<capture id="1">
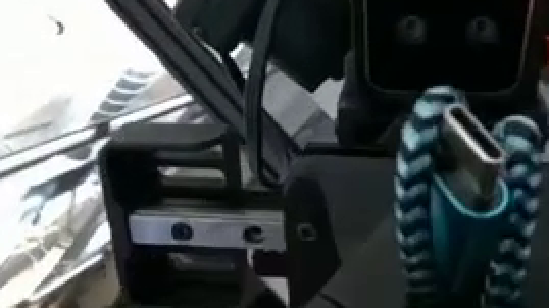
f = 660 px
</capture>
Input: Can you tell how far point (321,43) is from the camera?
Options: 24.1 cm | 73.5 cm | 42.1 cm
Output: 24.1 cm
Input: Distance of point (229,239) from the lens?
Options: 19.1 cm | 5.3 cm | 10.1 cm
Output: 19.1 cm
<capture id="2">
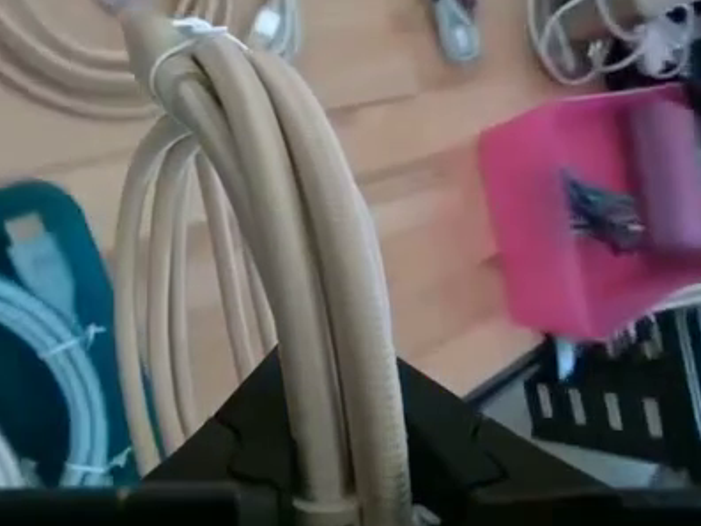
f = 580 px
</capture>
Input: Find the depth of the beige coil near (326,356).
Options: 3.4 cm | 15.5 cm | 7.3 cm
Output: 7.3 cm
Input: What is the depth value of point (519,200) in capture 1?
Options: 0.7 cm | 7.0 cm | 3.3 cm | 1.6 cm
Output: 7.0 cm
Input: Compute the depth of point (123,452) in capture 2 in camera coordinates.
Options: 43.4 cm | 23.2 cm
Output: 23.2 cm
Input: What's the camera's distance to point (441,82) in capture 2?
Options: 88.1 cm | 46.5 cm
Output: 46.5 cm
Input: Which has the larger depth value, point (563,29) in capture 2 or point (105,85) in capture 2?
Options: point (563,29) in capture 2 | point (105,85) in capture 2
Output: point (563,29) in capture 2
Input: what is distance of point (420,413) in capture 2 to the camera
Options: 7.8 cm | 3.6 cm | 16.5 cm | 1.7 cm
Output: 7.8 cm
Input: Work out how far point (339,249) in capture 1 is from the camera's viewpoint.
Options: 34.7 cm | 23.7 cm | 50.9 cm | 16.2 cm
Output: 16.2 cm
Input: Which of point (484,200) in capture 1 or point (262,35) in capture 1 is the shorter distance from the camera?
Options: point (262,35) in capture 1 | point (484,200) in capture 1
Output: point (484,200) in capture 1
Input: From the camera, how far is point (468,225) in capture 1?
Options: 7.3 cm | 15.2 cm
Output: 7.3 cm
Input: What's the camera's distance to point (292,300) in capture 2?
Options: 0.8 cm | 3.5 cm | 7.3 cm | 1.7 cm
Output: 7.3 cm
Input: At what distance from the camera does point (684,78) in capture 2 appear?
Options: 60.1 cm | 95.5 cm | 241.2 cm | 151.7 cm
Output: 60.1 cm
